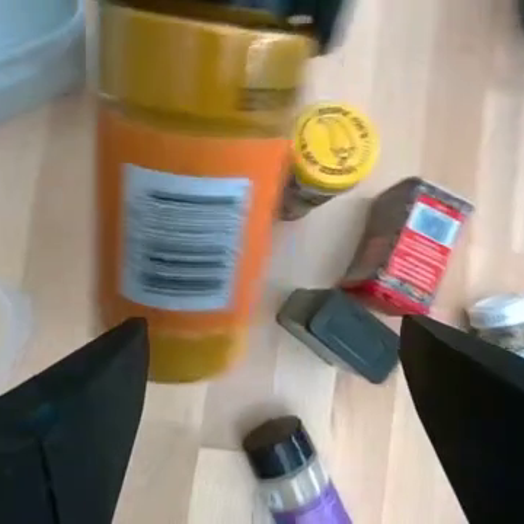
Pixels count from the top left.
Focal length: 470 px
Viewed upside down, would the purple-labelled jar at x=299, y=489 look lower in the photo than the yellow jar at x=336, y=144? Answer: No.
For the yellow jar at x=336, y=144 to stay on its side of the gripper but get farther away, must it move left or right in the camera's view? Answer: Right.
